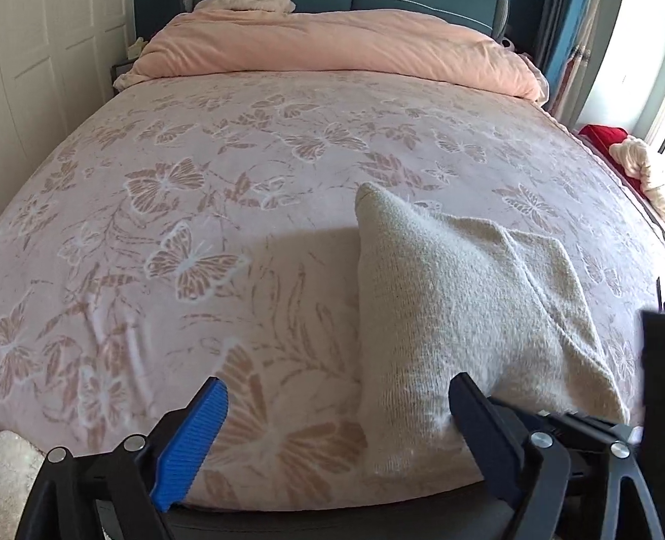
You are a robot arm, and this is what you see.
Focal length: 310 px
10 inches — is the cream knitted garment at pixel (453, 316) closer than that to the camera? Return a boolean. True
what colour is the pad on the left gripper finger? blue
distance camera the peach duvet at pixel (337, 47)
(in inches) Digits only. 32.6
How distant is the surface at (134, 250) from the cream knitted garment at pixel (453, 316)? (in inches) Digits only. 13.2
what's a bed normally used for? sleeping or resting
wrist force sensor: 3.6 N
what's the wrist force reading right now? The wrist force sensor reads 3.6 N.
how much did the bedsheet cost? can't tell from the photo
